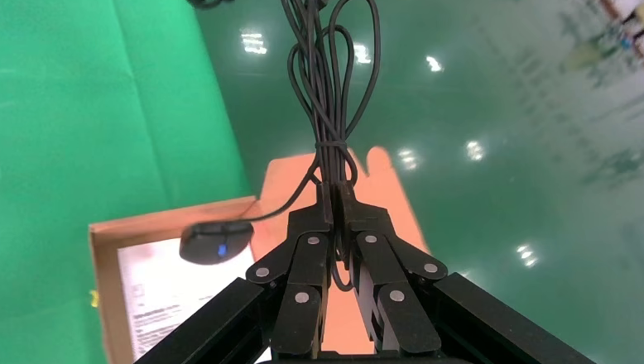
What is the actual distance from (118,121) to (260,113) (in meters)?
0.197

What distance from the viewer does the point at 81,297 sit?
341mm

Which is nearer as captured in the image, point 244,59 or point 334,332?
point 334,332

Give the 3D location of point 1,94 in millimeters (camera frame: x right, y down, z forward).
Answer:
(-347, -95, 381)

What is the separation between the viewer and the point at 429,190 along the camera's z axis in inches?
26.46

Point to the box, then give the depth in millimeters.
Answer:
[150, 224], 362 millimeters

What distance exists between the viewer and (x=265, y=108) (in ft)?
1.851

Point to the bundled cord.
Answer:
(329,69)

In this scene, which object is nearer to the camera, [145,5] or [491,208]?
[145,5]

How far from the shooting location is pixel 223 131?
50.4 cm

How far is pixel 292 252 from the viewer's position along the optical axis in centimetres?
11.1

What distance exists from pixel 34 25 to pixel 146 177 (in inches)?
9.34

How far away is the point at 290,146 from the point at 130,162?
8.93 inches

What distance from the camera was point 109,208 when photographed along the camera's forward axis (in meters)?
0.387

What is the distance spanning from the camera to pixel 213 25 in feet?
1.929

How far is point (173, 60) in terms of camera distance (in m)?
0.513

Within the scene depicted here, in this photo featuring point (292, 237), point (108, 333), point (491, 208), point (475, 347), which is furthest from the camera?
point (491, 208)

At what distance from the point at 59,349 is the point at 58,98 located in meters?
0.276

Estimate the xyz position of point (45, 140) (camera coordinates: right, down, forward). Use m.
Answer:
(-0.302, -0.046, 0.384)
